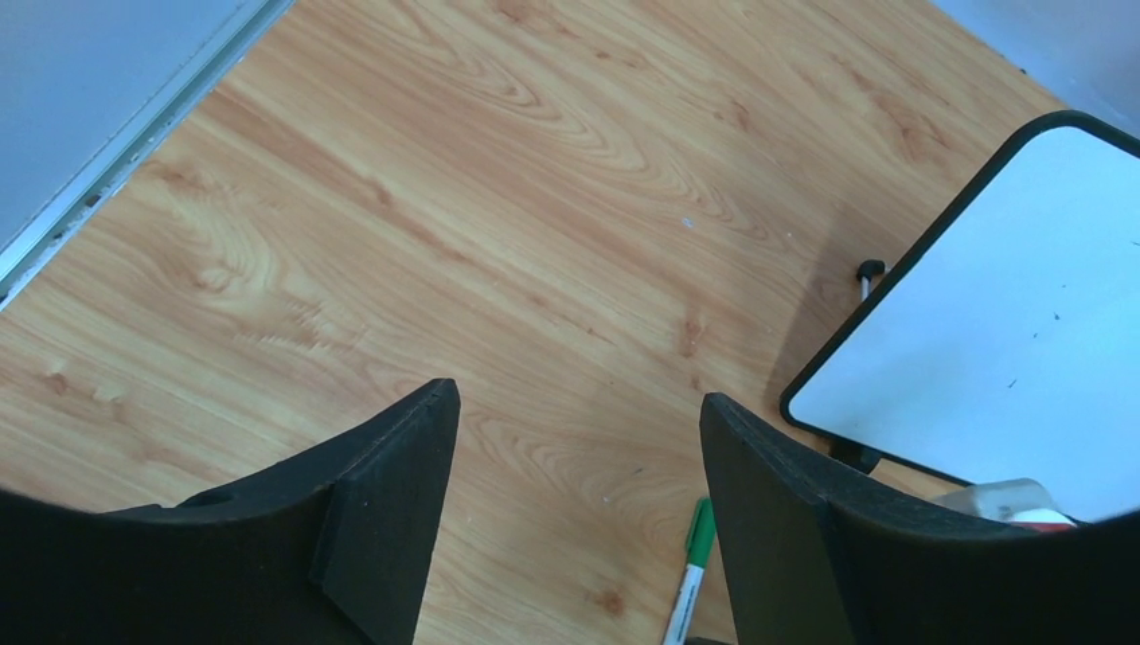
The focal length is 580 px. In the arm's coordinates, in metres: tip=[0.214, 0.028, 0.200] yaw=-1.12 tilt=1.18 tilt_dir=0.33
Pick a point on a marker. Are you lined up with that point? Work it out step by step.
Marker: at (698, 540)
Spot straight below the gripper: (484, 453)
Gap right in the image: about 0.130 m
Gap up in the image: about -0.046 m
Image right, in the arm's axes = (cos(yaw), sin(yaw)) = (cos(-1.12), sin(-1.12)) = (0.436, -0.900)
Image up, in the arm's axes = (-sin(yaw), cos(yaw)) = (0.900, 0.436)
Move = gap right * image right + gap up * image up = 0.130 * (0.436, -0.900) + (-0.046) * (0.900, 0.436) = (0.015, -0.137) m
Target = tip + move = (0.214, 0.028) + (0.015, -0.137) = (0.229, -0.109) m
Distance to move = sqrt(0.015^2 + (-0.137)^2) = 0.138 m
Lined up (within 0.02 m)? 0.138 >= 0.02, so no
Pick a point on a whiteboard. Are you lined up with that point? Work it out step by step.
Whiteboard: at (975, 372)
Spot straight below the gripper: (484, 453)
Gap right in the image: about 0.262 m
Gap up in the image: about 0.048 m
Image right, in the arm's axes = (cos(yaw), sin(yaw)) = (cos(-1.12), sin(-1.12)) = (0.436, -0.900)
Image up, in the arm's axes = (-sin(yaw), cos(yaw)) = (0.900, 0.436)
Move = gap right * image right + gap up * image up = 0.262 * (0.436, -0.900) + 0.048 * (0.900, 0.436) = (0.157, -0.215) m
Target = tip + move = (0.214, 0.028) + (0.157, -0.215) = (0.371, -0.187) m
Distance to move = sqrt(0.157^2 + (-0.215)^2) = 0.266 m
Lined up (within 0.02 m)? 0.266 >= 0.02, so no
